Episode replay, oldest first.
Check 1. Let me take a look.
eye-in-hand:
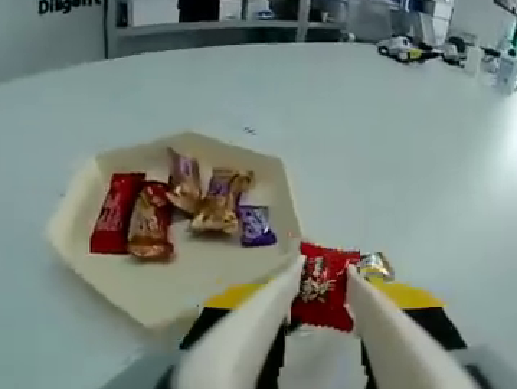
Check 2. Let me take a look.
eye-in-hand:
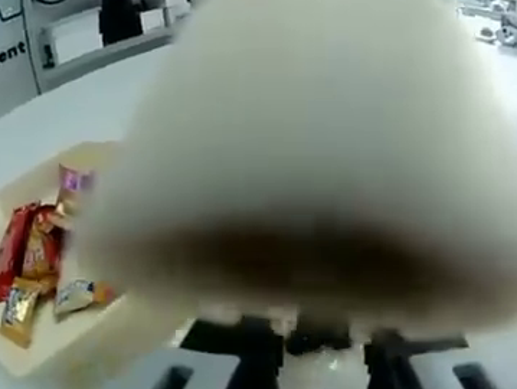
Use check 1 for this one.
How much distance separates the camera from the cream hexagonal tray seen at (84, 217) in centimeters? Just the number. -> 23.1
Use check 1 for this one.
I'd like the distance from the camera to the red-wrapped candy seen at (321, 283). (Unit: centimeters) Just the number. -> 13.8
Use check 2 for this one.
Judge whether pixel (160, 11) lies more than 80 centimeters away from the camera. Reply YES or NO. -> YES
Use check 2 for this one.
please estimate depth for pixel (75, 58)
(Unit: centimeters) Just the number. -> 148.4
